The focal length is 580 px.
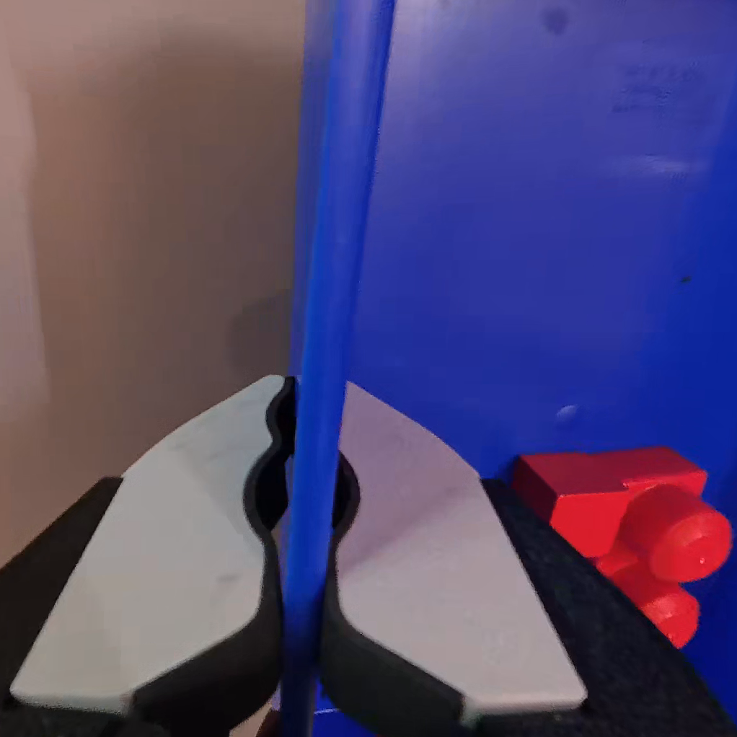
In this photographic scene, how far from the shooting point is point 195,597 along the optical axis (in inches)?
2.70

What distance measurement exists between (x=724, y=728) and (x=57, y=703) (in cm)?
6.9

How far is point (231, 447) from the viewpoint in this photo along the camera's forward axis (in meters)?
0.098

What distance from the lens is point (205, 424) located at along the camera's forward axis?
10.3cm

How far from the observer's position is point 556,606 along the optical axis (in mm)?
73

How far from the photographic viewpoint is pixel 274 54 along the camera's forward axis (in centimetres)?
22.0

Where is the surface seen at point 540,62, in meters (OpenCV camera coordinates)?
(0.038, -0.070, 0.153)

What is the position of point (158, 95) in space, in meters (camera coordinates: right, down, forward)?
(-0.074, -0.090, 0.201)

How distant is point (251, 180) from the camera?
0.737 feet

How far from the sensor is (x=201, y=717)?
0.205 ft

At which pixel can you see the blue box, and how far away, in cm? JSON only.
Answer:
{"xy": [582, 188], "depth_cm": 16.6}

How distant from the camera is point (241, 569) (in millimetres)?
74

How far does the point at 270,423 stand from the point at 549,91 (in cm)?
10.9
